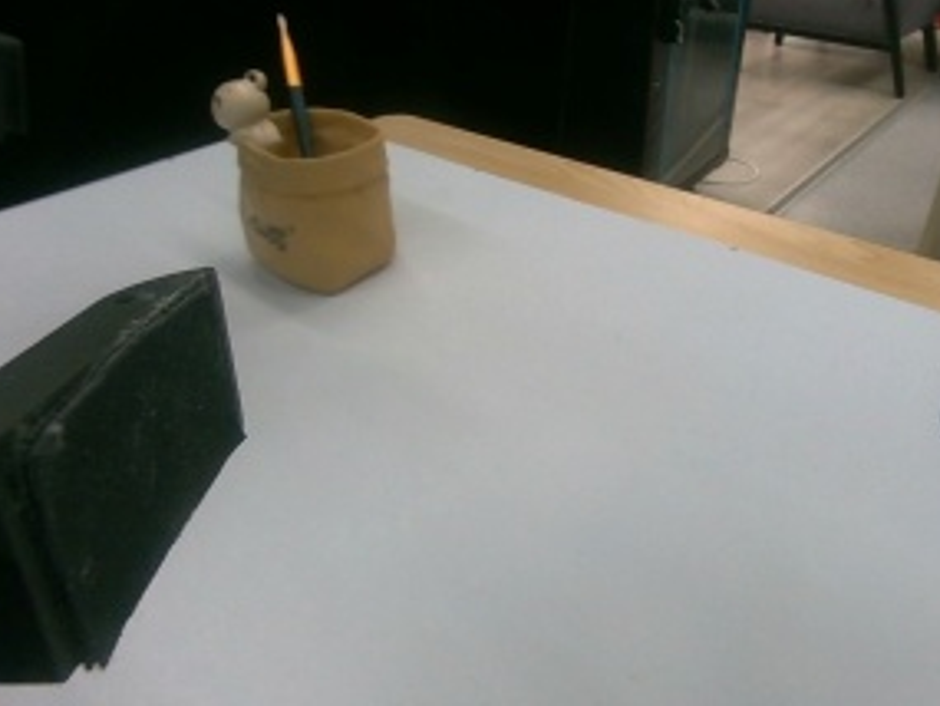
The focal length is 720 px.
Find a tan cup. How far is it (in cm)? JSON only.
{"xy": [314, 202], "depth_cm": 35.1}
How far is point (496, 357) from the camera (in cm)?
33.6
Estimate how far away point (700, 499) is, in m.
0.27
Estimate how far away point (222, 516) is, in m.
0.26
